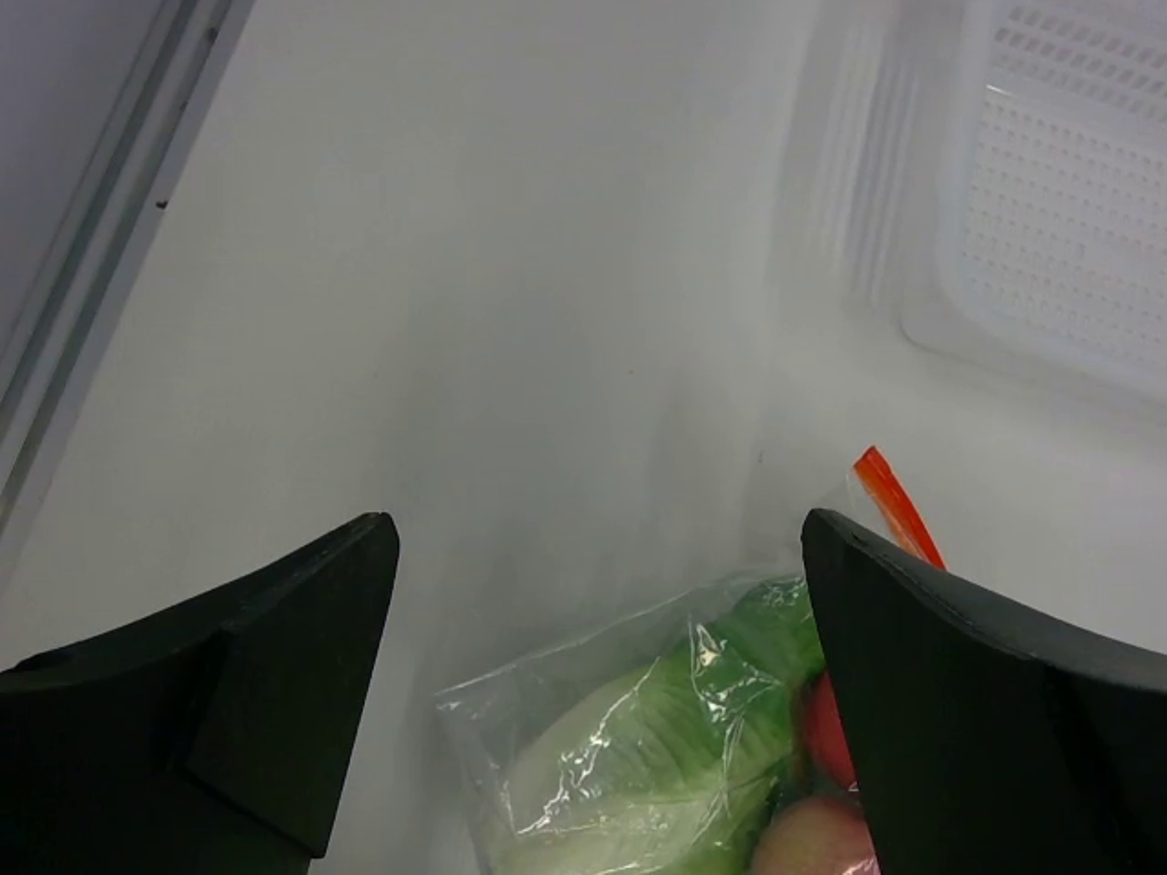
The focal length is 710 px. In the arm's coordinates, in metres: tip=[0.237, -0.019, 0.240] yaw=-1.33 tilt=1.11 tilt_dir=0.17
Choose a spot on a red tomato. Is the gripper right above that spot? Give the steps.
Red tomato: pixel (825, 737)
Where the gripper would land: (540, 578)
Offset right in the image ≈ 0.109 m
Offset up in the image ≈ -0.066 m
Image right, in the arm's axes = (cos(yaw), sin(yaw)) = (cos(-1.33), sin(-1.33)) = (0.238, -0.971)
Image up, in the arm's axes = (-sin(yaw), cos(yaw)) = (0.971, 0.238)
Move = offset right × image right + offset up × image up = 0.109 × (0.238, -0.971) + (-0.066) × (0.971, 0.238) = (-0.038, -0.122) m
Target = tip + move = (0.237, -0.019) + (-0.038, -0.122) = (0.199, -0.141) m
Length of the move = √((-0.038)² + (-0.122)²) = 0.128 m
Lined up (within 0.02 m)? 0.128 ≥ 0.02, so no
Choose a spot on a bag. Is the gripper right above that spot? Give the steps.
Bag: pixel (639, 748)
Where the gripper would land: (540, 578)
Offset right in the image ≈ 0.035 m
Offset up in the image ≈ -0.068 m
Image right, in the arm's axes = (cos(yaw), sin(yaw)) = (cos(-1.33), sin(-1.33)) = (0.238, -0.971)
Image up, in the arm's axes = (-sin(yaw), cos(yaw)) = (0.971, 0.238)
Move = offset right × image right + offset up × image up = 0.035 × (0.238, -0.971) + (-0.068) × (0.971, 0.238) = (-0.058, -0.050) m
Target = tip + move = (0.237, -0.019) + (-0.058, -0.050) = (0.179, -0.069) m
Length of the move = √((-0.058)² + (-0.050)²) = 0.077 m
Lined up (within 0.02 m)? 0.077 ≥ 0.02, so no
